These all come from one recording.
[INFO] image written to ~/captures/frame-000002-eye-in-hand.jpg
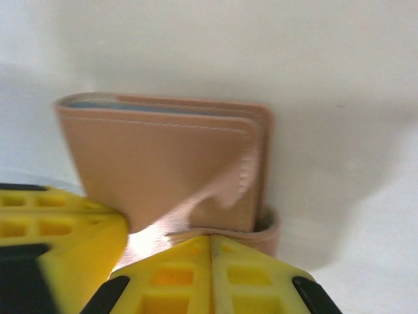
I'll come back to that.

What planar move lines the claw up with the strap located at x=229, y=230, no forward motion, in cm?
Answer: Right: 0.6 cm; up: 0.7 cm
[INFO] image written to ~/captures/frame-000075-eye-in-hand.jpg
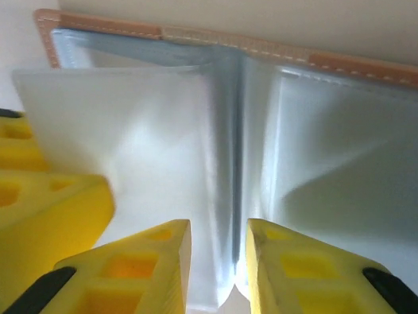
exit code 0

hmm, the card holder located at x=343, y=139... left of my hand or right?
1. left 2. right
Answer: 2
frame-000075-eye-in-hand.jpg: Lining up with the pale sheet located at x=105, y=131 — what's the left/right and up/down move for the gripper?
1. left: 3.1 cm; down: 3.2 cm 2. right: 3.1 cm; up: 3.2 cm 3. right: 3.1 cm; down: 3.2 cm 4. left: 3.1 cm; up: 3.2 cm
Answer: 4
